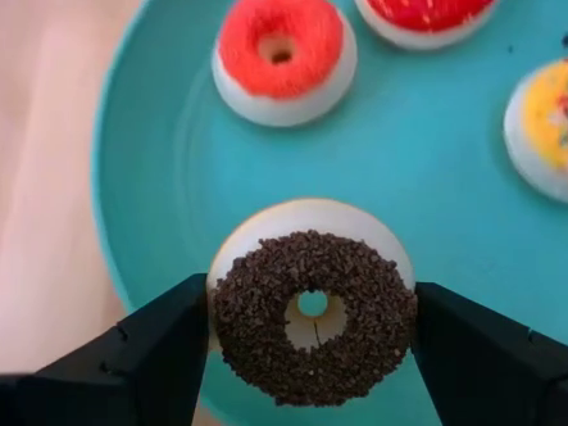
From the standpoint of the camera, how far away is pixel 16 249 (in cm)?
15.1

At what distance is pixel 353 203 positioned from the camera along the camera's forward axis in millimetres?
142

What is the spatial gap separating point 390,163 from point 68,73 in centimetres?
13.1

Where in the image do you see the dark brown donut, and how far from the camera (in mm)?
(313, 316), 97 mm

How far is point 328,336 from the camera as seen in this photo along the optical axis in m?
0.094

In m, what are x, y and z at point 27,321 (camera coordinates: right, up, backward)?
(-0.092, -0.039, -0.144)

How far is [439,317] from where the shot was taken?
0.282 feet

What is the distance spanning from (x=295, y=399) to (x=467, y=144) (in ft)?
0.336

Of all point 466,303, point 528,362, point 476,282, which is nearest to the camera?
point 528,362

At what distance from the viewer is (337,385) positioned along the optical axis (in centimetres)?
9.2

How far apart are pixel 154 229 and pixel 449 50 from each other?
0.122 metres

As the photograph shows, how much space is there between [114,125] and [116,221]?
32 millimetres

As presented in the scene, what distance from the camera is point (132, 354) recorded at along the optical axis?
0.205 feet

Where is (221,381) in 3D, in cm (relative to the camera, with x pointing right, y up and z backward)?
(-1.7, -4.7, -11.3)

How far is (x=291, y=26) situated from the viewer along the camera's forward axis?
5.42 inches

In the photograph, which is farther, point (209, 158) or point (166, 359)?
point (209, 158)

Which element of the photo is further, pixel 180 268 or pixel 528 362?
pixel 180 268

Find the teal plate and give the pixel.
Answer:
(157,154)

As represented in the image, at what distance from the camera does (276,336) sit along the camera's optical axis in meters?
0.091
